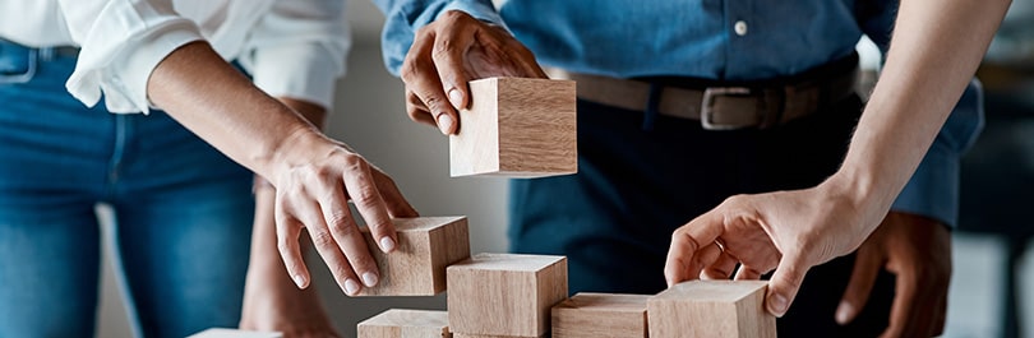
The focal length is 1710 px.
In camera coordinates, the wooden block located at (517, 129) has a depth of 125cm.
For the wooden block located at (517, 129), the width is 7cm.
